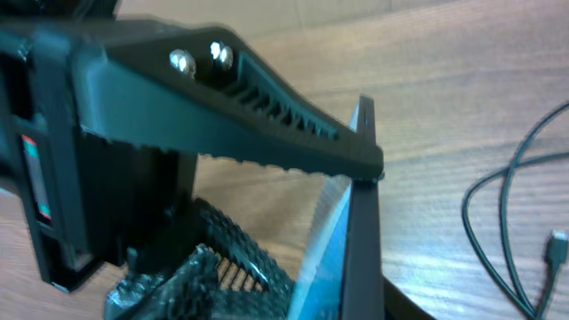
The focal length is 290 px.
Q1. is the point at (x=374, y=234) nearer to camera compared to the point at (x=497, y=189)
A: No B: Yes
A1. B

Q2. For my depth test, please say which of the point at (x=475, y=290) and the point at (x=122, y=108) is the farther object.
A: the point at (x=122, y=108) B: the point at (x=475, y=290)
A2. B

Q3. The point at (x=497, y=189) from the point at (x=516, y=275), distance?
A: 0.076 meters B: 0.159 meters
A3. A

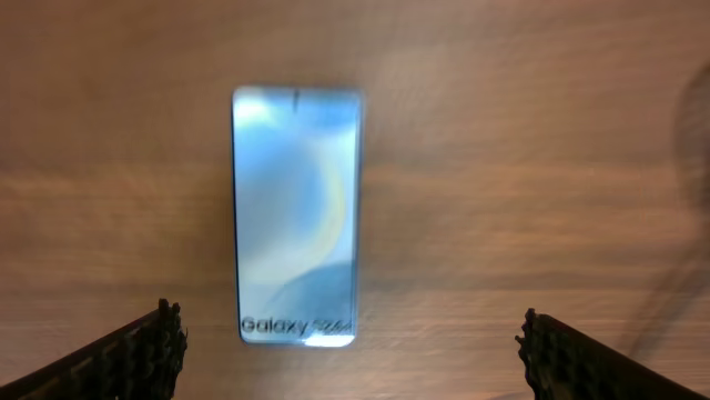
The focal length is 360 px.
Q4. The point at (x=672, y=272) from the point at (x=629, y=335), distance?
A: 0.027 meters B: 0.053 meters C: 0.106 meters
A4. B

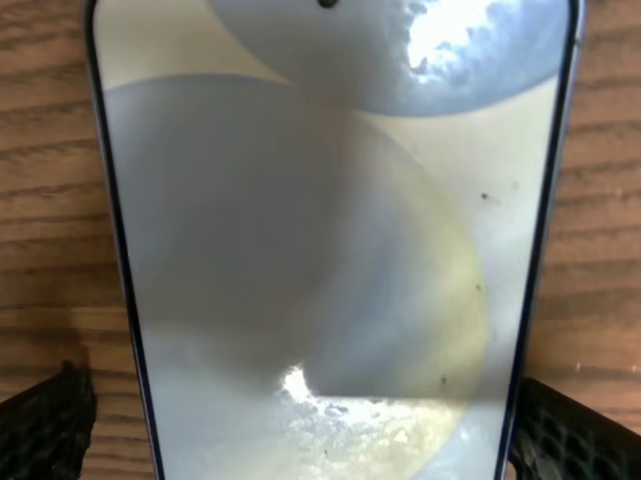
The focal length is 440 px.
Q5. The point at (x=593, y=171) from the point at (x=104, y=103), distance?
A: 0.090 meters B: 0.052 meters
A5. A

